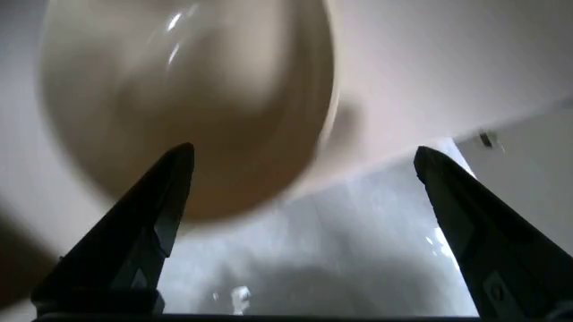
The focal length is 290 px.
From the lens, the spot at pixel (168, 289) is about 71 cm away.
